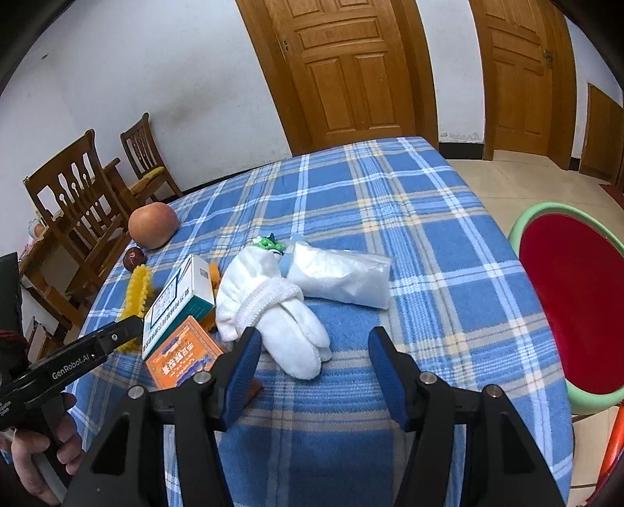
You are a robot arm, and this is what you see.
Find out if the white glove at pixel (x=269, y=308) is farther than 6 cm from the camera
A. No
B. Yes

B. Yes

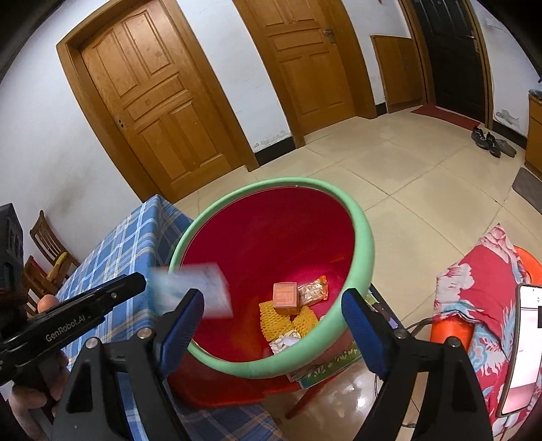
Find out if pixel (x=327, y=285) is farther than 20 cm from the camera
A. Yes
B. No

A. Yes

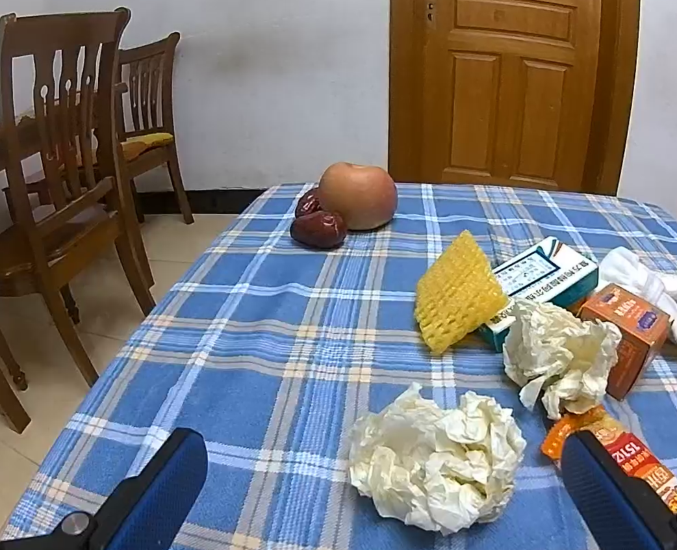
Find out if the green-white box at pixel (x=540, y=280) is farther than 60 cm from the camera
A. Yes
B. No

B. No

